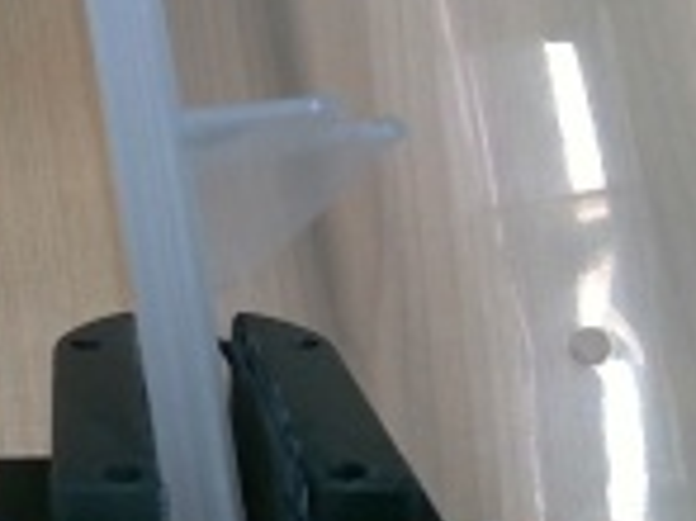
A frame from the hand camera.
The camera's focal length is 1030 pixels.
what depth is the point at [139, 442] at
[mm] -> Around 77 mm.
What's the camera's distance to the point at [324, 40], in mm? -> Around 179 mm.
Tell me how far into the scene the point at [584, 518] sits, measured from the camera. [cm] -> Around 17.8 cm.
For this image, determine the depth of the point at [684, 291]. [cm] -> Around 18.7 cm.
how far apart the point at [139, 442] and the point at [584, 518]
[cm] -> Around 11.8 cm.
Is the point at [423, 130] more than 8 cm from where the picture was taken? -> Yes.
